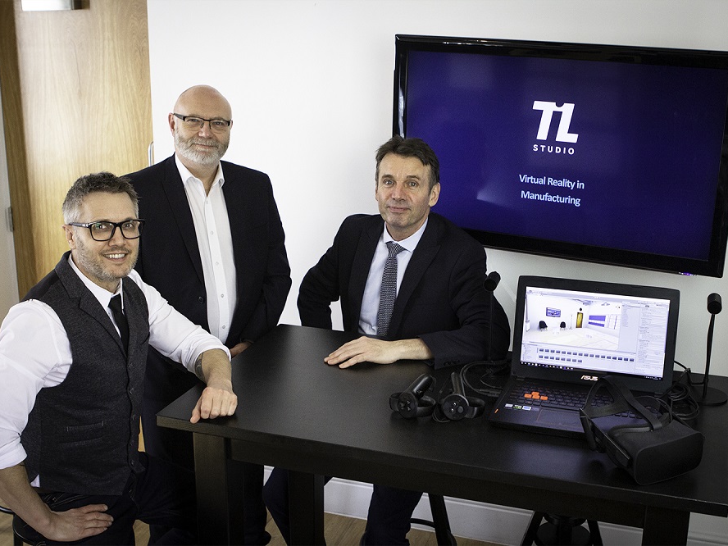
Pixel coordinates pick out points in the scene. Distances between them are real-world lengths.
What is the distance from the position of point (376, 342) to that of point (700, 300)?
4.03ft

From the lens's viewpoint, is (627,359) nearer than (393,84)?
Yes

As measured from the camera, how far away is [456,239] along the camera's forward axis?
250cm

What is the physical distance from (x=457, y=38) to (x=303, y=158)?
0.81m

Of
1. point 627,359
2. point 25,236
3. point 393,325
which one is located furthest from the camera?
point 25,236

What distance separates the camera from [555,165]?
8.48 feet

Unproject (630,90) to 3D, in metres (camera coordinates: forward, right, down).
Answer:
(2.42, 0.84, -0.58)

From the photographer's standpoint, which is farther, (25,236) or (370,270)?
(25,236)

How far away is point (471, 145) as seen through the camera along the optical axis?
2.70 meters

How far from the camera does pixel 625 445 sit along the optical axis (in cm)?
162

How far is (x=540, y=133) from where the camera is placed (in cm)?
258

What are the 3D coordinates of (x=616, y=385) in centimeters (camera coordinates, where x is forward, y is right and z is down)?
(191, 63, 28)

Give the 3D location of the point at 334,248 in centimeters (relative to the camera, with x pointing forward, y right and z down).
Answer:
(266, -10, -8)

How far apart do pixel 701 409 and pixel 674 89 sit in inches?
39.0

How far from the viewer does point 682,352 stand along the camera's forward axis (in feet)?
9.01

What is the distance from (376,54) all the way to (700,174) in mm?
1244

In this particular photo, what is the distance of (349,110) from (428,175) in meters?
0.66

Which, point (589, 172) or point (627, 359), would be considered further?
point (589, 172)

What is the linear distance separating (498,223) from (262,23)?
4.06ft

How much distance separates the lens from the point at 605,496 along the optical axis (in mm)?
1600

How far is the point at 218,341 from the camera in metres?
2.28

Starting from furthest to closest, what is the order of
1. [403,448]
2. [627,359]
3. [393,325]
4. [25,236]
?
[25,236]
[393,325]
[627,359]
[403,448]

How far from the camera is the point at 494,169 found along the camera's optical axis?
106 inches
